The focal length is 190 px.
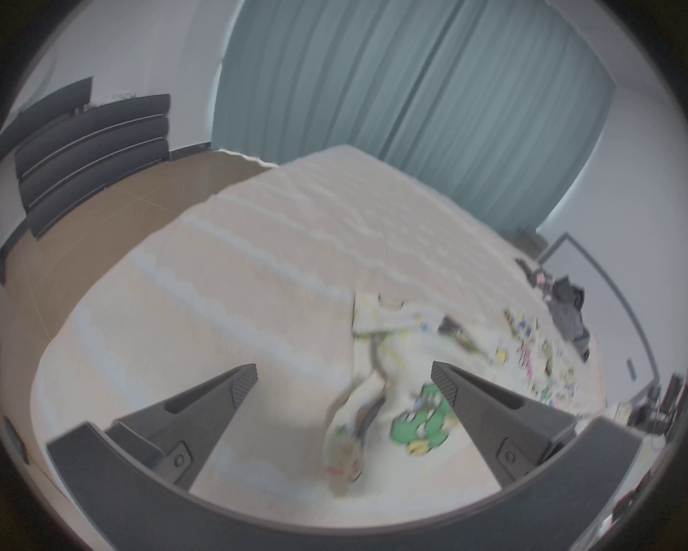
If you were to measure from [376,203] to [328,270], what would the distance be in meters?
0.288

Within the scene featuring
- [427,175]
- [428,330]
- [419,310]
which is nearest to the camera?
[428,330]

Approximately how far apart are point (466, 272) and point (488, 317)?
0.121 metres

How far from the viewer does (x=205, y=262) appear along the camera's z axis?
149mm

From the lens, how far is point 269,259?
0.185m

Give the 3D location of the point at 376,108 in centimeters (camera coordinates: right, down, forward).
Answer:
(23.4, -118.7, 103.3)

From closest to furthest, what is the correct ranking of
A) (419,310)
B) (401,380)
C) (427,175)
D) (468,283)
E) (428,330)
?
(401,380)
(428,330)
(419,310)
(468,283)
(427,175)

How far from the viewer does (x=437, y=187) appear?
1.318m

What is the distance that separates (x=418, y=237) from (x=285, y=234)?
28.4cm

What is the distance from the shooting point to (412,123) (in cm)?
105.8

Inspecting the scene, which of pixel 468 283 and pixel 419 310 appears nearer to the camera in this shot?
pixel 419 310

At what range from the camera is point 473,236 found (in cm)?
64.8

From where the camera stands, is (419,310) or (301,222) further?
(301,222)

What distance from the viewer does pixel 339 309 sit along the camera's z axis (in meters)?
0.175

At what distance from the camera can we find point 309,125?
121.1 centimetres

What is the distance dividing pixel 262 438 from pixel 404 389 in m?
0.105

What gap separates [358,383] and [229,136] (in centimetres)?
214.1

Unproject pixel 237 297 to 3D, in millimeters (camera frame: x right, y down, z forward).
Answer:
(-89, 18, 142)

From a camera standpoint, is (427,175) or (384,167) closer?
(384,167)

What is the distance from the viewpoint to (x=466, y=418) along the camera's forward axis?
5.7 cm

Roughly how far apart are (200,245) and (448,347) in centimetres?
26.8

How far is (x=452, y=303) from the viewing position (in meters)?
0.258

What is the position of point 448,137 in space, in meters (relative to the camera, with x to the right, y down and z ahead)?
(0.773, -1.015, 1.057)
